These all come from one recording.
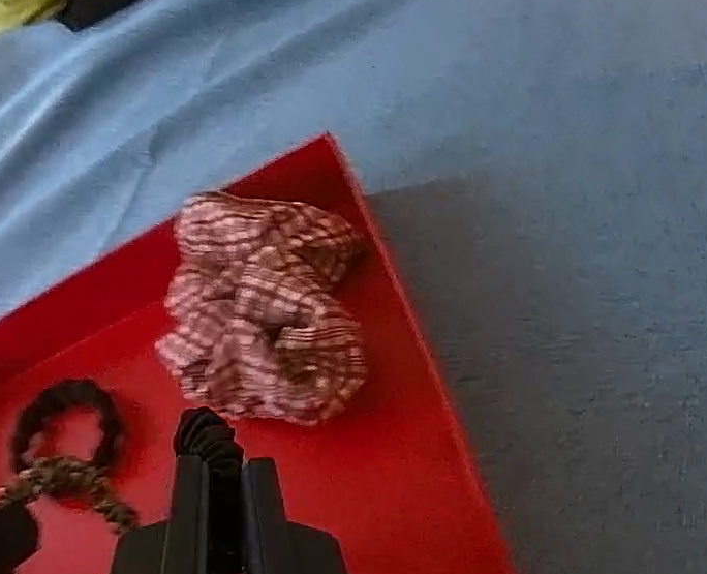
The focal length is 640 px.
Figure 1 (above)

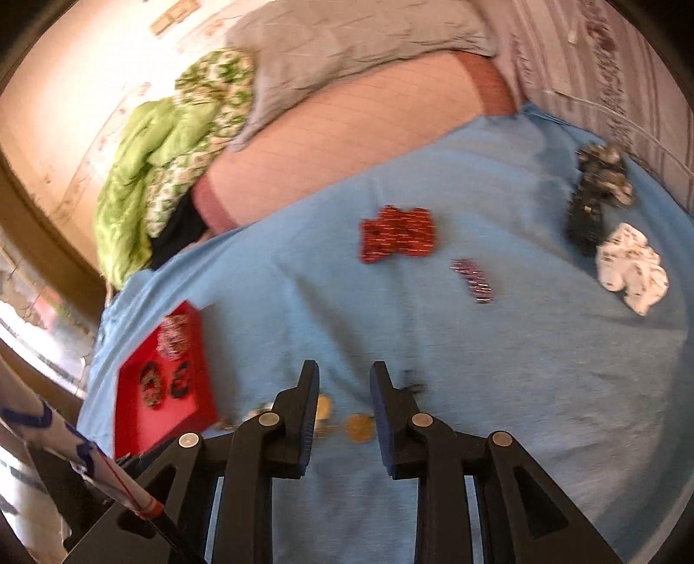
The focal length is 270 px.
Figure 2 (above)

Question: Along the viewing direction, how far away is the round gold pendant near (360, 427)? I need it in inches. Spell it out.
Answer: Eight inches.

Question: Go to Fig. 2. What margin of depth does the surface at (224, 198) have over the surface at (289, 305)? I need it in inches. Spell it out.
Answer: Nine inches.

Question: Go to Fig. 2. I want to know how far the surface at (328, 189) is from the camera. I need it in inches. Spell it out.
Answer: Twenty inches.

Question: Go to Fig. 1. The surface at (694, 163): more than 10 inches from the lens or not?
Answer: No.

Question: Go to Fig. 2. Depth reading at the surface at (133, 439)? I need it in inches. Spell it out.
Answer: Twelve inches.

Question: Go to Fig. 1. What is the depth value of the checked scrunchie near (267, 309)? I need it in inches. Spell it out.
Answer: Eight inches.

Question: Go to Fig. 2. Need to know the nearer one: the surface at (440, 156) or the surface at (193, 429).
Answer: The surface at (193, 429).

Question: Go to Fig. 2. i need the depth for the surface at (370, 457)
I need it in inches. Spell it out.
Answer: Seven inches.

